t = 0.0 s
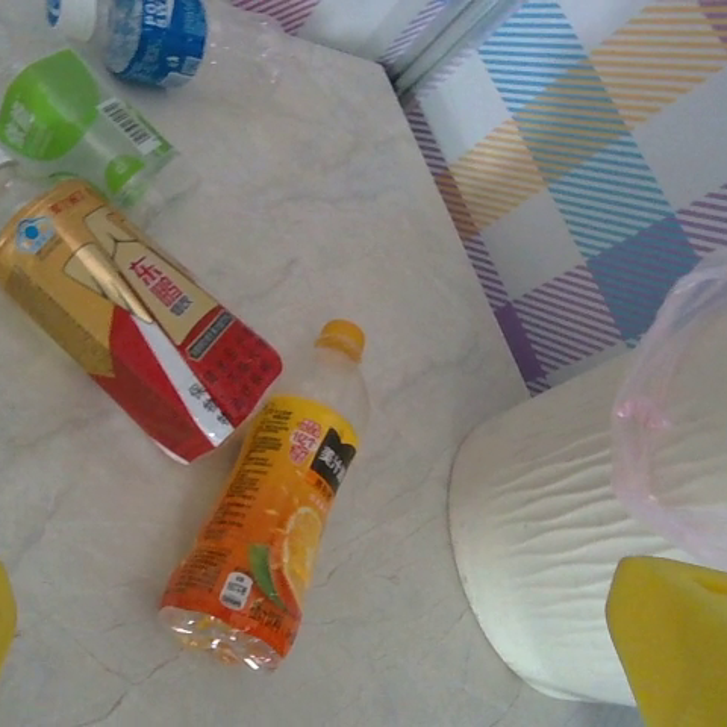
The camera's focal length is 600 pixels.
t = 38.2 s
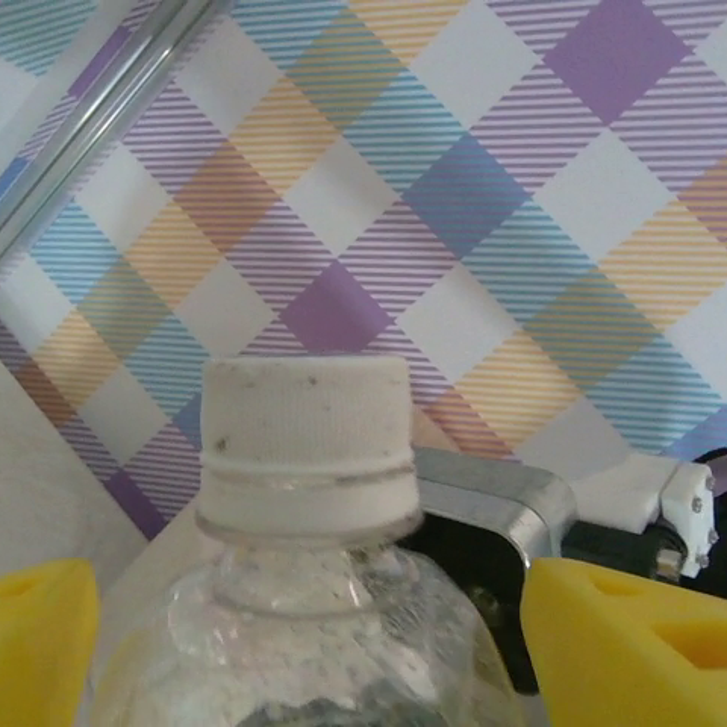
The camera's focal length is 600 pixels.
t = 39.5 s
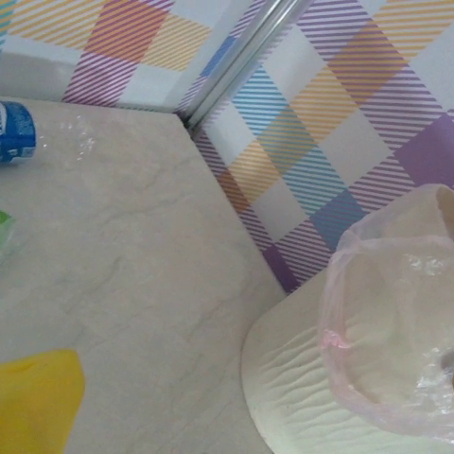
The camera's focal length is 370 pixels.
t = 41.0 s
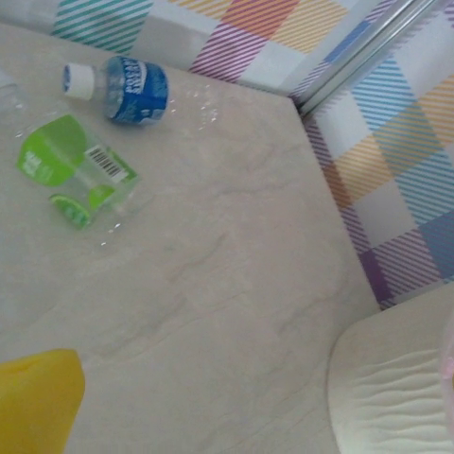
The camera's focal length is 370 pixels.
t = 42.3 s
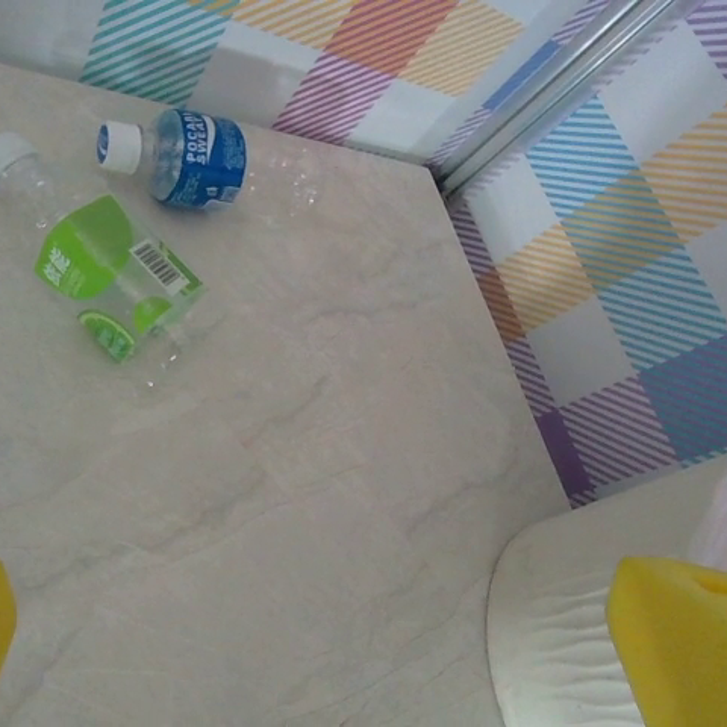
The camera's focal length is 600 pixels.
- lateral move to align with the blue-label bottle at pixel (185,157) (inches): left 3
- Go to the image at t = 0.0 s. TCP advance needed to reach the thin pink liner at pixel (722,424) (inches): 7
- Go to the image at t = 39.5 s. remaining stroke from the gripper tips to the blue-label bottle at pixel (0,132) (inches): 12
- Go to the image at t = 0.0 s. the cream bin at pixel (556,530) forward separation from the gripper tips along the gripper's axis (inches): 8
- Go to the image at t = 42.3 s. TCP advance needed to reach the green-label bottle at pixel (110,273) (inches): 9
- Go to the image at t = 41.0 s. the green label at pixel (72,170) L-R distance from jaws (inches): left 6
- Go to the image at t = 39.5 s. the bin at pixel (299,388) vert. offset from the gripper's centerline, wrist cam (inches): down 9
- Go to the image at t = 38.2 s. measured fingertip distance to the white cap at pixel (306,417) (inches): 1
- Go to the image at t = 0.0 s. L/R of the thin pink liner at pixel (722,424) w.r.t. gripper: right
